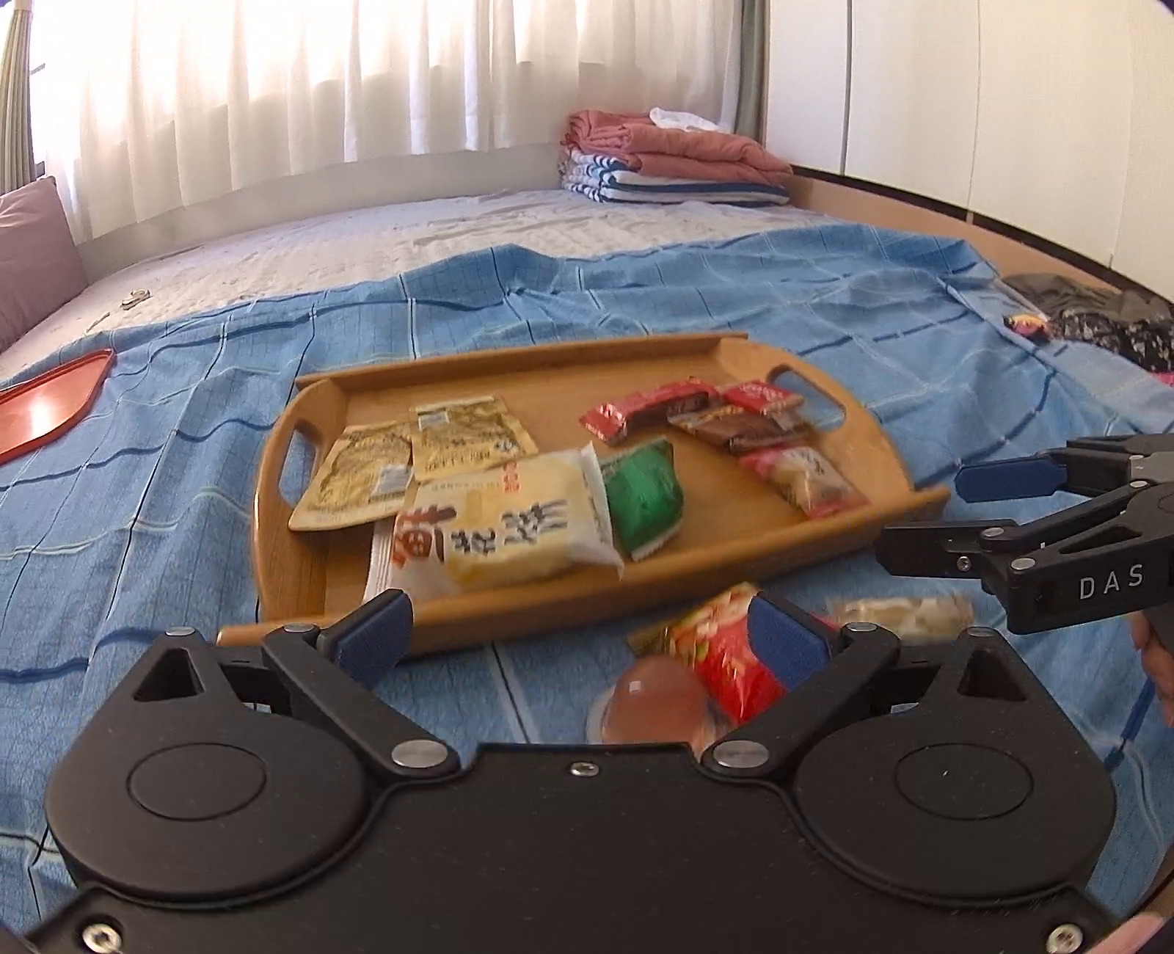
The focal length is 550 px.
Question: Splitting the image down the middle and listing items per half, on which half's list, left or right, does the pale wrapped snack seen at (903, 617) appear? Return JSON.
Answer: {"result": "right"}

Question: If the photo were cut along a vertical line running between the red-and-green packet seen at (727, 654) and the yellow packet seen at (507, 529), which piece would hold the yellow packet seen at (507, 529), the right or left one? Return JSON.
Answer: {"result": "left"}

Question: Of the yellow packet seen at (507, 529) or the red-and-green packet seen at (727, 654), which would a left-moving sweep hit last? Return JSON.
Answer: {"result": "the yellow packet"}

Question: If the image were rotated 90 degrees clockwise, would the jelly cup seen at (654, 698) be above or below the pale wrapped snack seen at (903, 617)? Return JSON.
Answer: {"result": "above"}

